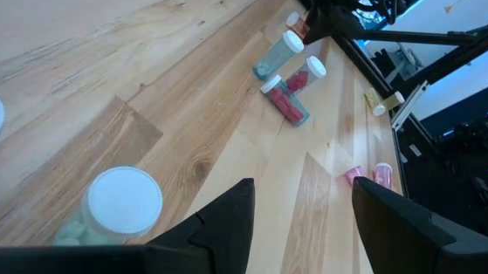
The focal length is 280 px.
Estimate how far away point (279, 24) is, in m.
0.472
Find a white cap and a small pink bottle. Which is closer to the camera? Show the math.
White cap: pixel (293, 41), depth ≈ 30.7 cm
Small pink bottle: pixel (382, 168), depth ≈ 43.4 cm
Comparison: 30.7 < 43.4
Closer: white cap
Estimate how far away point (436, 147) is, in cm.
81.0
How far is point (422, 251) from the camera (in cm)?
6.3
